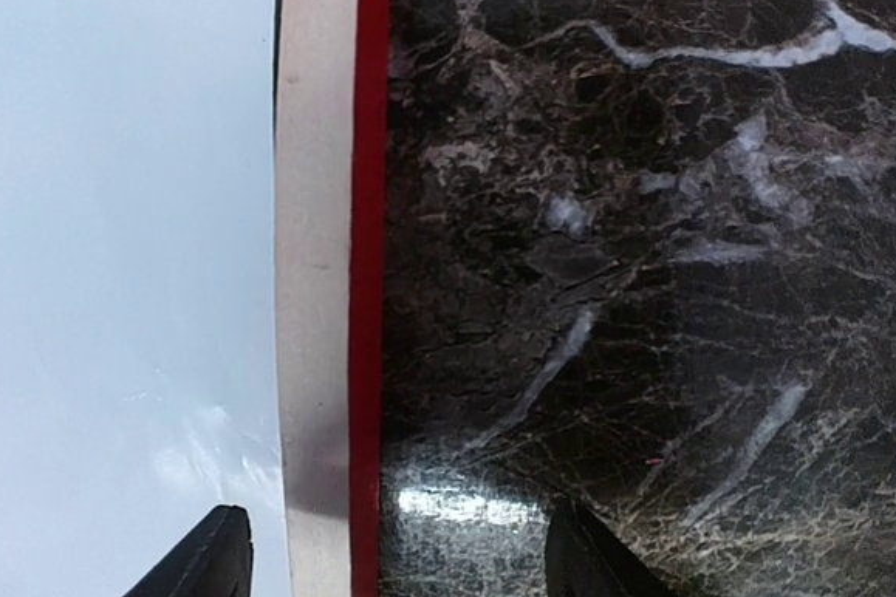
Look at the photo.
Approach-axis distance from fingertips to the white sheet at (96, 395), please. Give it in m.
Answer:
~0.050 meters
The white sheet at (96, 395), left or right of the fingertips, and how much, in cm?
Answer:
left by 9.4 centimeters
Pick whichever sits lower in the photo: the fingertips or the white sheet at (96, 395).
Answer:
the fingertips
